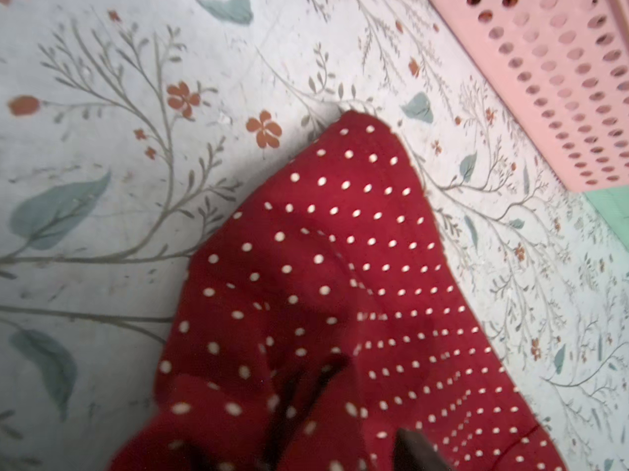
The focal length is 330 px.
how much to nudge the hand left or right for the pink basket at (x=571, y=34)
Right by 7.3 inches
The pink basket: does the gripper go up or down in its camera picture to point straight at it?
Up
